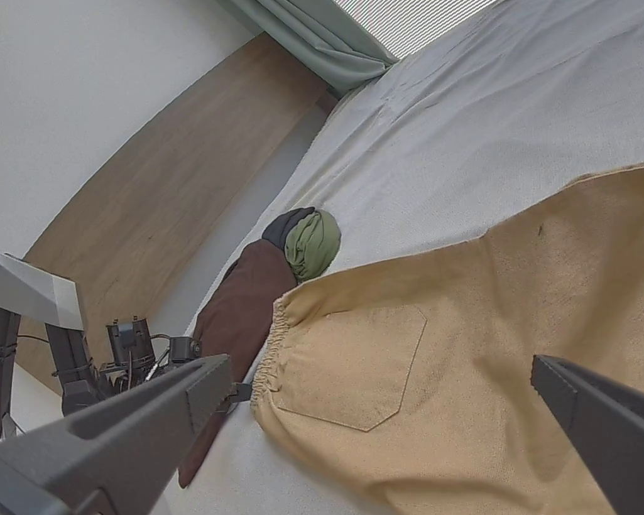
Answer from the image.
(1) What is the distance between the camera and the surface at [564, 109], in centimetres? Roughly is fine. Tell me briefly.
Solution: Around 28 cm.
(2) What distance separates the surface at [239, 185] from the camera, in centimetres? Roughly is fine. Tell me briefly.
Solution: About 112 cm from the camera.
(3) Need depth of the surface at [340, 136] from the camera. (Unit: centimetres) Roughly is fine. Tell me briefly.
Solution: About 96 cm.
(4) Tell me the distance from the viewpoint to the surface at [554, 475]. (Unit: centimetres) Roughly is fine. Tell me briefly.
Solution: It's about 14 cm away.
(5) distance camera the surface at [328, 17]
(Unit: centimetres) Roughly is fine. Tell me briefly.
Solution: 107 cm, roughly.
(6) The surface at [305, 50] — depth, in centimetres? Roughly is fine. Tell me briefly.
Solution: It's 115 cm away.
